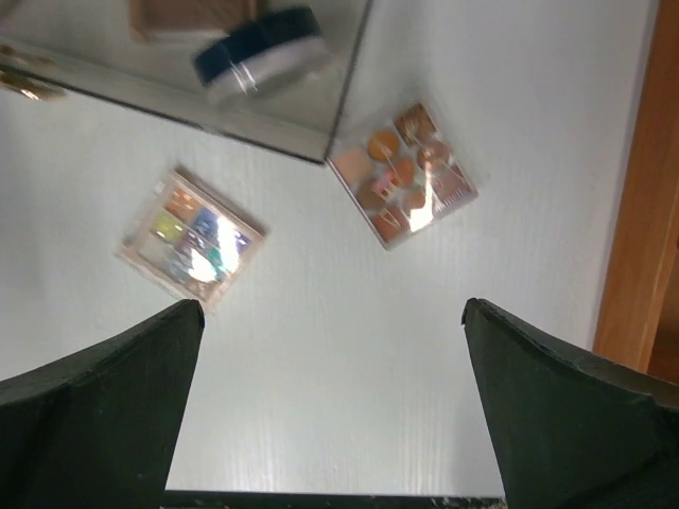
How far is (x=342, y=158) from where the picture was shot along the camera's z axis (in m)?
0.274

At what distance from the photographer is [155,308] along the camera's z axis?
1.032 ft

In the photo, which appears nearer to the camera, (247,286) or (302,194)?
(302,194)

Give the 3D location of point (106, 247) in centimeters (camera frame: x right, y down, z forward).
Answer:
(-15.4, -0.5, 30.1)

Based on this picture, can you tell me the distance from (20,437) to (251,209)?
0.231 m

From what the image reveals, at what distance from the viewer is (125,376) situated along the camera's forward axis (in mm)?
95

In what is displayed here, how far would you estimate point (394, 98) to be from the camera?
262 millimetres

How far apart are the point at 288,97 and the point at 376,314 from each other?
0.148 metres

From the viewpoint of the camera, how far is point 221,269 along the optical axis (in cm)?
30.1

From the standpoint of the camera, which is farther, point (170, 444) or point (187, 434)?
point (187, 434)

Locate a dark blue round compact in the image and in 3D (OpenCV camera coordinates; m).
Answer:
(260, 52), at (-0.034, -0.086, 0.195)

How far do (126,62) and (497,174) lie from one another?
0.740ft

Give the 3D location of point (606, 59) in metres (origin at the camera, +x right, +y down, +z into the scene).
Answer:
(0.146, -0.106, 0.250)

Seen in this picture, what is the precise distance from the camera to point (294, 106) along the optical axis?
266 mm

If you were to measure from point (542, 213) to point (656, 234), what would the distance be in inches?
2.35

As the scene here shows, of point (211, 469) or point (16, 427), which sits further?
point (211, 469)

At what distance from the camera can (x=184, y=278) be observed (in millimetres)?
304

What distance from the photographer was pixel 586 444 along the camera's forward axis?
0.078 m
